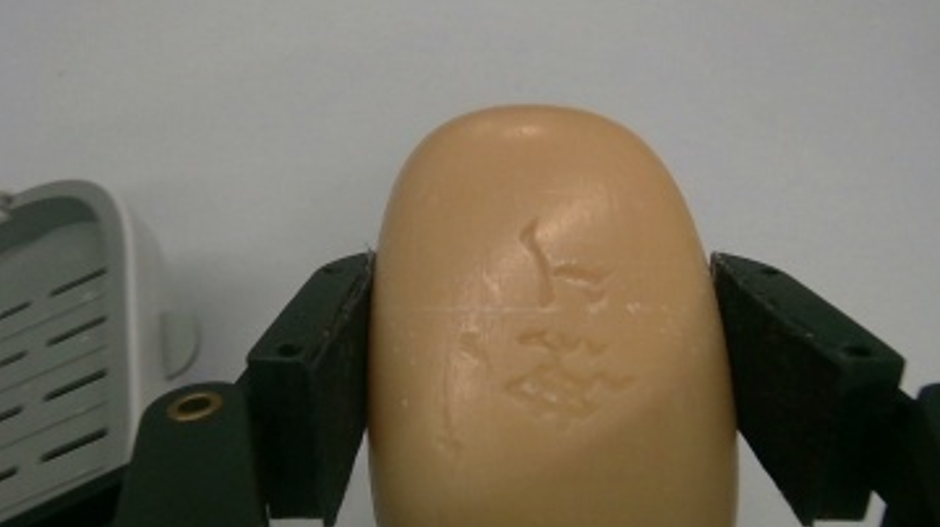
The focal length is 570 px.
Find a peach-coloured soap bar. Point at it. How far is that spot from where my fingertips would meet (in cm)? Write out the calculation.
Where the fingertips would meet: at (531, 298), depth ≈ 11.4 cm
Peach-coloured soap bar: at (554, 431), depth ≈ 7.3 cm
Ahead = object depth - fingertip depth = 7.3 - 11.4 = -4.1 cm
Right of the fingertips ≈ 0.0 cm
Down from the fingertips ≈ 1.4 cm
Distance = √(ahead² + right² + down²) = √((-4.1)² + 0.0² + 1.4²) = 4.3 cm
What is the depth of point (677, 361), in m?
0.08
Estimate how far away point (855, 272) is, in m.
0.22
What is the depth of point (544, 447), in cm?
7.2
